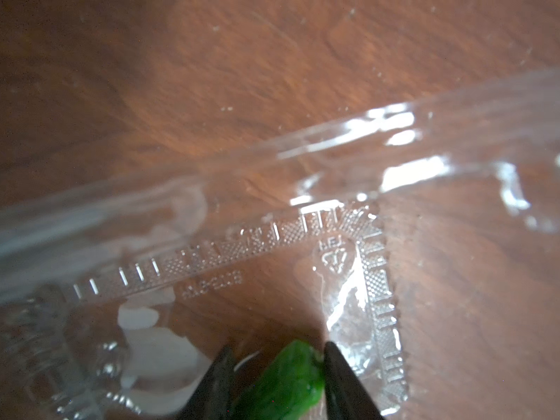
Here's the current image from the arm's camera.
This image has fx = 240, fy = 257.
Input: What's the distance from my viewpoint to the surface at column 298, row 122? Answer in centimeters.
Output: 8.4 centimetres
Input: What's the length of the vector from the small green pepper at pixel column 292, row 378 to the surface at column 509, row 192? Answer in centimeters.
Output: 10.7 centimetres
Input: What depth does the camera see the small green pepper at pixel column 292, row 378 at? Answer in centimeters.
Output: 7.8 centimetres
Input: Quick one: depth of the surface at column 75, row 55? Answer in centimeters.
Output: 7.7 centimetres
